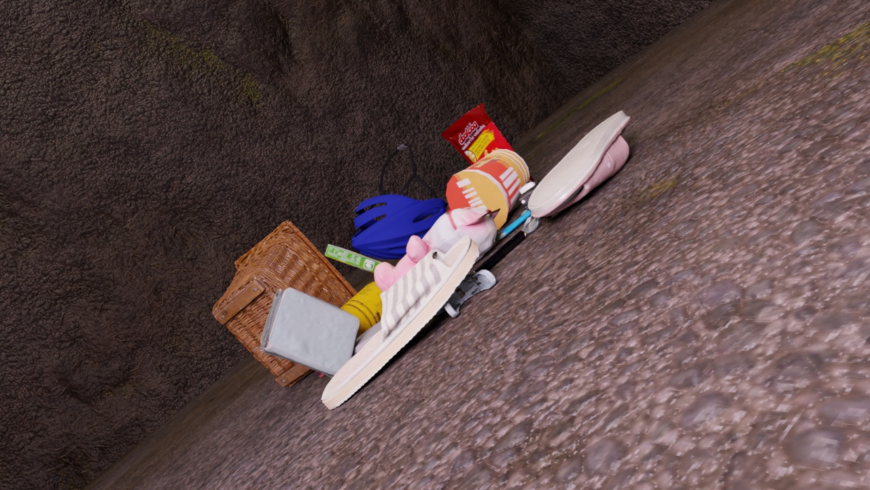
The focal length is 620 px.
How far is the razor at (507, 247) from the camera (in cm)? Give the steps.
Edges: (476, 271), (537, 218)
Physical span across the line of sight ≈ 11.3 cm
Apparent span = √((537 - 476)² + (271 - 218)²) = 81 px
Distance = focal length × physical span / apparent span = 620 × 11.3 / 81 = 86.5 cm
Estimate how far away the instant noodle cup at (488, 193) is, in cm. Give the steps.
Edges: (449, 208), (524, 161)
Physical span across the line of sight ≈ 16.4 cm
Apparent span = √((524 - 449)² + (208 - 161)²) = 89 px
Distance = focal length × physical span / apparent span = 620 × 16.4 / 89 = 114.2 cm
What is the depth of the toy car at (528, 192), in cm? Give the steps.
Edges: (533, 181), (520, 204)
Physical span across the line of sight ≈ 4.6 cm
Apparent span = √((533 - 520)² + (204 - 181)²) = 26 px
Distance = focal length × physical span / apparent span = 620 × 4.6 / 26 = 109.7 cm
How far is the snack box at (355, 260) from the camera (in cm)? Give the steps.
Edges: (325, 248), (376, 266)
Physical span across the line of sight ≈ 10.7 cm
Apparent span = √((376 - 325)² + (266 - 248)²) = 54 px
Distance = focal length × physical span / apparent span = 620 × 10.7 / 54 = 122.9 cm
